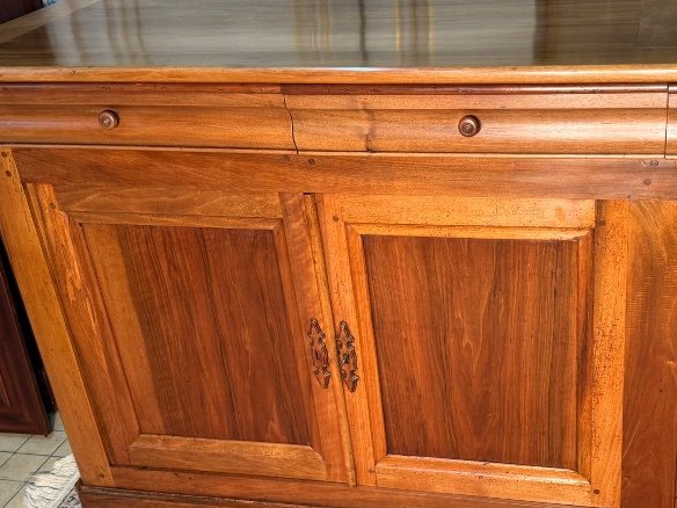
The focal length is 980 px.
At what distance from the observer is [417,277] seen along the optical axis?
1.66 meters

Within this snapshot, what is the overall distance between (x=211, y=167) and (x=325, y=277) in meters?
0.26

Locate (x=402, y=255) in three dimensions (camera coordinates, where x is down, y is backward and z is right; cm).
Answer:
(0, -165, 11)

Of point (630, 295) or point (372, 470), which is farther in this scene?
point (372, 470)

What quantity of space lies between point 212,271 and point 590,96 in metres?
0.74

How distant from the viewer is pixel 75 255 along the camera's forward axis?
184 centimetres

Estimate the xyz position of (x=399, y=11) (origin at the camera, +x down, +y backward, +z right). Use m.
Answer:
(-0.44, -1.84, 0.11)

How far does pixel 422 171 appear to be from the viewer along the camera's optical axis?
156cm

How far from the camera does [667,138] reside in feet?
4.64

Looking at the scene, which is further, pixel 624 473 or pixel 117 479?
pixel 117 479

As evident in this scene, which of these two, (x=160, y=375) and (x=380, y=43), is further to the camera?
(x=160, y=375)

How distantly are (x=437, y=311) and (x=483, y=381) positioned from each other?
0.15 meters

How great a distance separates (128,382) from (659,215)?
1063 mm

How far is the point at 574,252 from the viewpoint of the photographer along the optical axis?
1.55 m

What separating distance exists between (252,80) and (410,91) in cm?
25

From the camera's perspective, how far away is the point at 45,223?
1832 mm

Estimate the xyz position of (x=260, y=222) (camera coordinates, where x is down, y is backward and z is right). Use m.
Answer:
(-0.05, -1.70, -0.13)

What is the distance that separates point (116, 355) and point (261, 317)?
1.07 ft

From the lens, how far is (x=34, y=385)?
2521 millimetres

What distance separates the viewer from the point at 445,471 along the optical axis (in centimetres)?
180

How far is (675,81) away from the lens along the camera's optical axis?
1.36 m
